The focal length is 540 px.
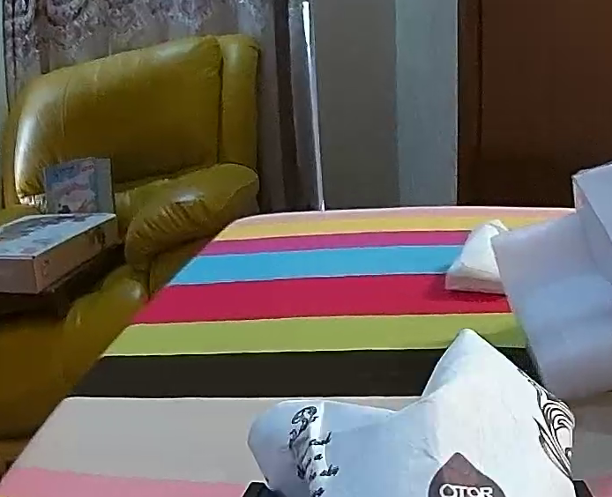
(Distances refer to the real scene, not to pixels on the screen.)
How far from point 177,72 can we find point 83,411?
4.467 ft

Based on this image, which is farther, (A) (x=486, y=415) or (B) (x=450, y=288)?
(B) (x=450, y=288)

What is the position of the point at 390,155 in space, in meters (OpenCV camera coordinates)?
(0.238, -0.277, 1.581)

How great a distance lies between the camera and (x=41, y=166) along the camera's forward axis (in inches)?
59.29

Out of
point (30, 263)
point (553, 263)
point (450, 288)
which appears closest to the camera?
point (553, 263)

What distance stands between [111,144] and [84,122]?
0.121m

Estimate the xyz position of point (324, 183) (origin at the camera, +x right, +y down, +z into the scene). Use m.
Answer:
(0.051, -0.196, 1.643)

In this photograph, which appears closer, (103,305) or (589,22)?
(589,22)

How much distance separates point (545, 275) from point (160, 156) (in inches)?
53.92

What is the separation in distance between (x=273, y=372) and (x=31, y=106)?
1600 millimetres

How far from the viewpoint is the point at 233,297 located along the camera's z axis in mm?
389

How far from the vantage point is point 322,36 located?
1497 mm

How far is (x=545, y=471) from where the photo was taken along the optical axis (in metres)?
0.082

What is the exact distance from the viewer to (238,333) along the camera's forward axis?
0.334m

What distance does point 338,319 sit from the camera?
0.334 metres

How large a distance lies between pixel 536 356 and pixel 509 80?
2.023 feet

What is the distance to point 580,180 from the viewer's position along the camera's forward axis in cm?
24.4

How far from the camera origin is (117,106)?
1469mm

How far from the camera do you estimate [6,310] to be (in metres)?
0.957

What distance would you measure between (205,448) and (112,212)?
121.4cm

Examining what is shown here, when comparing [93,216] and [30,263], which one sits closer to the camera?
[30,263]

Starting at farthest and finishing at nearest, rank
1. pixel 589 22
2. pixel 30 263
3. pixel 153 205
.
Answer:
pixel 153 205
pixel 30 263
pixel 589 22

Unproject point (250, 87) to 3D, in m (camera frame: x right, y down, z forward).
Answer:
(-0.177, -0.475, 1.558)
